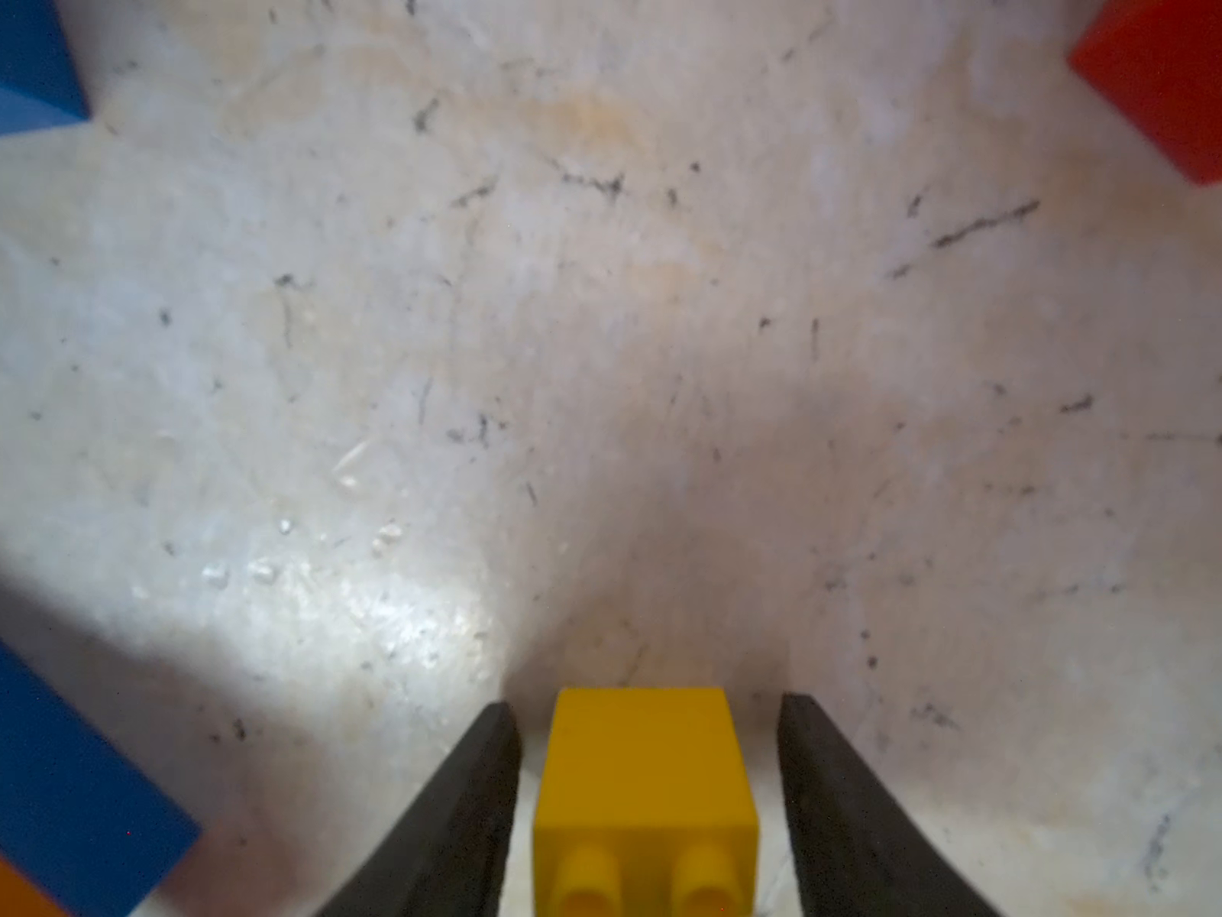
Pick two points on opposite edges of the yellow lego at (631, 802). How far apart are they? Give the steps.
Actual span: about 3.0 cm
Edges: (538, 802), (753, 802)
Span in the image = 753 - 538 = 215 px
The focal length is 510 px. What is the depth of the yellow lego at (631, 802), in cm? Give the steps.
Depth = focal length * actual span / span in the image = 510 * 3.0 / 215 = 7.1 cm
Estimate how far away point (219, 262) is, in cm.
8.3
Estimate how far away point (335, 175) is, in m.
0.081
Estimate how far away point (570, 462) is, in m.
0.091
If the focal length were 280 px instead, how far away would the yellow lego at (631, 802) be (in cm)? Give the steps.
Depth = focal length * actual span / span in the image = 280 * 3.0 / 215 = 3.9 cm
